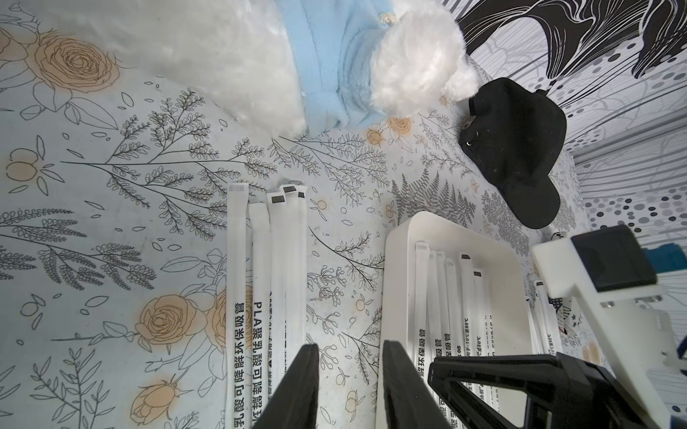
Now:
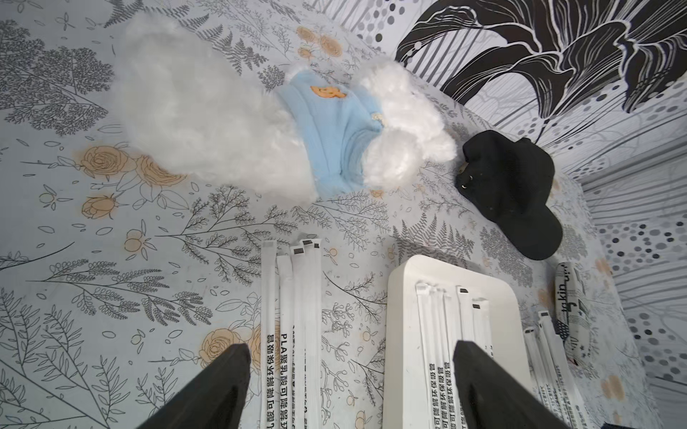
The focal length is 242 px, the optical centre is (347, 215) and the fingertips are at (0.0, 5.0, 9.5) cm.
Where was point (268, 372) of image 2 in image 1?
[235, 350]
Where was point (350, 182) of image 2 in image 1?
[349, 105]
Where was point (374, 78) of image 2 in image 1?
out of view
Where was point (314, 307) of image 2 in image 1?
[298, 270]
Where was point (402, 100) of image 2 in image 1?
[420, 4]
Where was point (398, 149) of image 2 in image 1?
[429, 43]
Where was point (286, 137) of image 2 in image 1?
[261, 18]
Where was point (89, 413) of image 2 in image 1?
out of view
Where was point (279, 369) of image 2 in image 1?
[251, 346]
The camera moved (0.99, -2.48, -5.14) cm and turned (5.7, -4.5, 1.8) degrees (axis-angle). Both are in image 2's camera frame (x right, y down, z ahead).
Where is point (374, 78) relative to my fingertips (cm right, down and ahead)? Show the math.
Match in image 1: out of view, so can't triangulate
Estimated depth ≈ 24.7 cm
Right of the camera ≈ 2.8 cm
Down from the camera ≈ -13.2 cm
Offset = (right, down, depth) − fingertips = (2.8, -13.2, 24.7) − (0.0, 5.0, 9.5) = (2.8, -18.2, 15.2) cm
Would the fingertips close on that exact spot? no
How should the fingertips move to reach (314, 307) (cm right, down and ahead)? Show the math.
Match in image 1: (298, 270)
Lens distortion: small, but non-square pixels can throw off triangulation
Estimated depth ≈ 23.4 cm
Right of the camera ≈ -3.2 cm
Down from the camera ≈ 8.3 cm
Offset = (right, down, depth) − fingertips = (-3.2, 8.3, 23.4) − (0.0, 5.0, 9.5) = (-3.2, 3.3, 13.9) cm
Would the fingertips close on that exact spot? no
